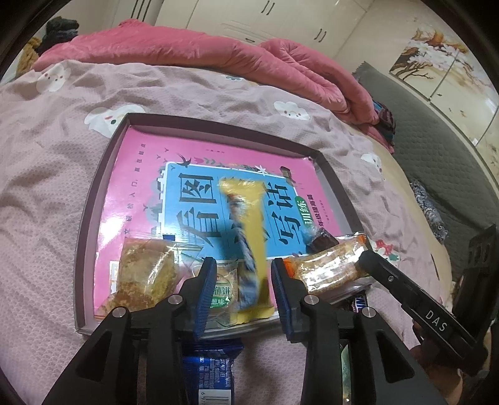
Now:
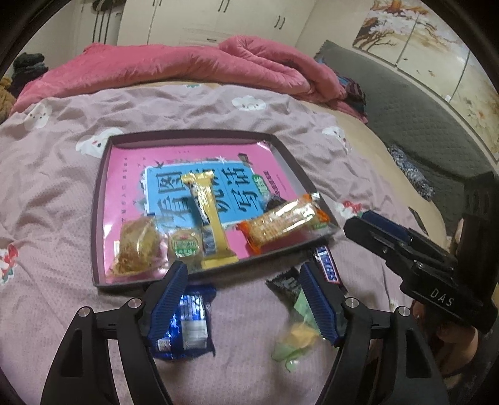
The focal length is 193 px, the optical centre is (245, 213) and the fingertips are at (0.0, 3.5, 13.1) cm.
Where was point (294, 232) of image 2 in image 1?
[346, 283]
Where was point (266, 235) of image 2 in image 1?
[316, 284]
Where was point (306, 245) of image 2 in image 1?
[350, 297]
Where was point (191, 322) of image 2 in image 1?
[211, 391]
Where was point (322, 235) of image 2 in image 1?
[366, 285]
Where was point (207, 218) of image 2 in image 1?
[248, 249]
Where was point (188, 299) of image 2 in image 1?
[210, 364]
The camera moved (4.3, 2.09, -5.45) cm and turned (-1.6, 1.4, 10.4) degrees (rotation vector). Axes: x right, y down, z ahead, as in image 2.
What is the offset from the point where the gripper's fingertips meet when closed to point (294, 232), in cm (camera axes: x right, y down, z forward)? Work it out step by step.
Same point in image 1: (346, 283)
Lens distortion: too large to triangulate
Estimated depth ≈ 21.0 cm
Right of the camera = (x - centre x) * depth / focal length = (294 - 245) * 21.0 / 193 = 5.3 cm
Down from the camera = (y - centre y) * depth / focal length = (232 - 213) * 21.0 / 193 = 2.1 cm
From the fingertips = (right, down, depth) - fingertips = (5.3, 2.1, 21.0) - (0.0, 3.5, 13.1) = (5.3, -1.4, 7.9) cm
Between the fingers? no
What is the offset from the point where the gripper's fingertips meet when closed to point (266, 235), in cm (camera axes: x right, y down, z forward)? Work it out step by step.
Same point in image 1: (316, 284)
Lens distortion: too large to triangulate
Estimated depth ≈ 20.5 cm
Right of the camera = (x - centre x) * depth / focal length = (266 - 245) * 20.5 / 193 = 2.2 cm
Down from the camera = (y - centre y) * depth / focal length = (235 - 213) * 20.5 / 193 = 2.3 cm
From the fingertips = (right, down, depth) - fingertips = (2.2, 2.3, 20.5) - (0.0, 3.5, 13.1) = (2.2, -1.2, 7.4) cm
Between the fingers? no
